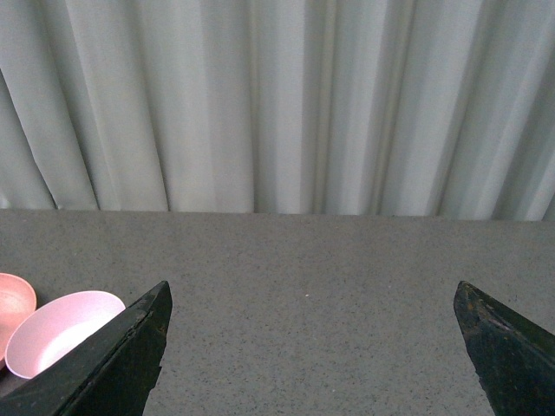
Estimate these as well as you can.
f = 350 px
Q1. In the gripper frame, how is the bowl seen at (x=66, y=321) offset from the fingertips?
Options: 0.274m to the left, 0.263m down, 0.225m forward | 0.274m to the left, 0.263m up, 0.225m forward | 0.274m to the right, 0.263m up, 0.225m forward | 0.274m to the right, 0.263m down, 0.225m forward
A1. 0.274m to the left, 0.263m down, 0.225m forward

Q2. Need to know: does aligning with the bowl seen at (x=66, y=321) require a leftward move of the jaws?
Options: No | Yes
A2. Yes

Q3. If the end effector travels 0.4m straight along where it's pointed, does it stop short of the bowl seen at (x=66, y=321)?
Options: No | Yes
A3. No

